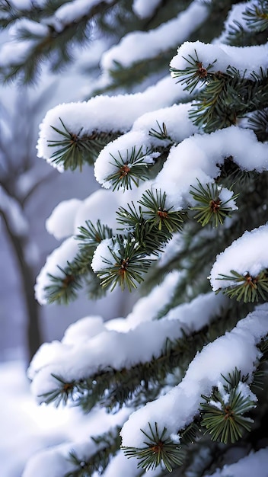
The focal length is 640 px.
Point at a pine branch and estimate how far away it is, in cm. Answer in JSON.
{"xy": [138, 374], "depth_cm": 67.1}
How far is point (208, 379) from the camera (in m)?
0.56
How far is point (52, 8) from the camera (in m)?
0.79
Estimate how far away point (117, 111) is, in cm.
62.8
